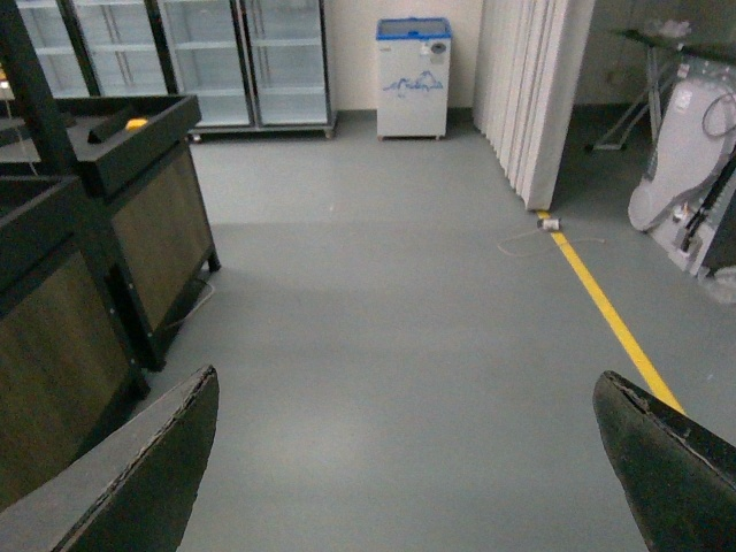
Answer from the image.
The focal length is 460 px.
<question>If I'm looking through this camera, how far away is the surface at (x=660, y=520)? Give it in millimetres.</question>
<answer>80 mm</answer>
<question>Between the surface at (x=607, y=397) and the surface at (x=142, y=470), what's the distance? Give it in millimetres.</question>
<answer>88 mm</answer>
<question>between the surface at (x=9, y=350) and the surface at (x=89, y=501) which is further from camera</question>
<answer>The surface at (x=9, y=350)</answer>
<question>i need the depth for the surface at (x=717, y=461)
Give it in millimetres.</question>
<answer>70 mm</answer>
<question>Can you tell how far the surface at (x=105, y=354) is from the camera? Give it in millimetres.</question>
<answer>1155 mm</answer>
